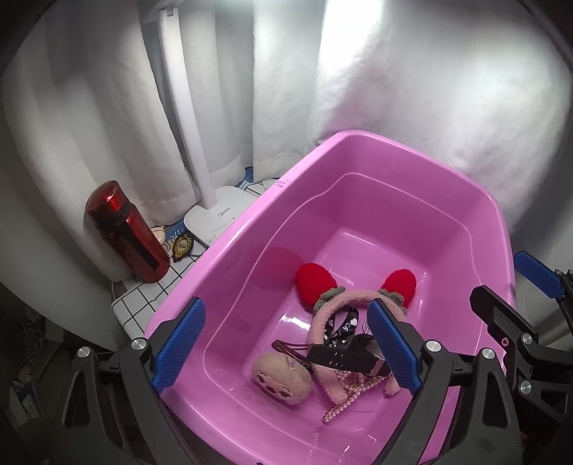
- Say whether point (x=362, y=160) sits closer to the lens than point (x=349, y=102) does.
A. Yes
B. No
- B
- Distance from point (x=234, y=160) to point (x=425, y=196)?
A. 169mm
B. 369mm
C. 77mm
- B
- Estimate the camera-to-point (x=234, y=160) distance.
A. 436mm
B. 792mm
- A
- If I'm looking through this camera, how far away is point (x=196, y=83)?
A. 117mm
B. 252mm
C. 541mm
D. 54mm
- B
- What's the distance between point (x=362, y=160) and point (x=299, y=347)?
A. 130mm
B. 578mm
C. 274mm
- C
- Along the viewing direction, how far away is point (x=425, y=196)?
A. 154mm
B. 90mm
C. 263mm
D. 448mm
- C
